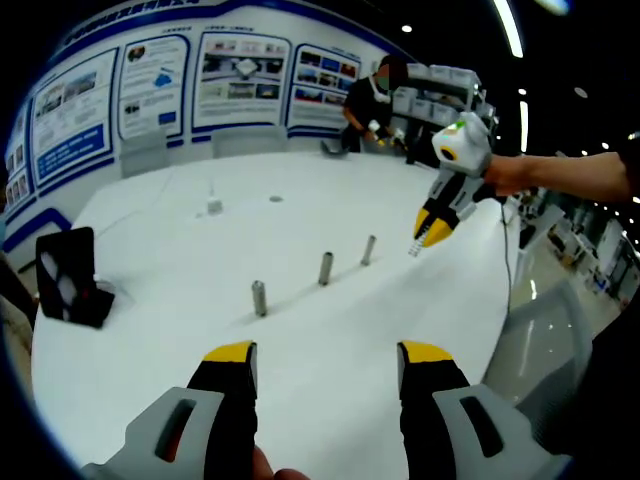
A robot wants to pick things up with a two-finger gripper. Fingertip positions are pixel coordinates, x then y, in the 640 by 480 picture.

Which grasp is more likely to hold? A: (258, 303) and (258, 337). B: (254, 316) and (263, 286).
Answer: B

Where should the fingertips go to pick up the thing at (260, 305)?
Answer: [[245, 302], [274, 300]]

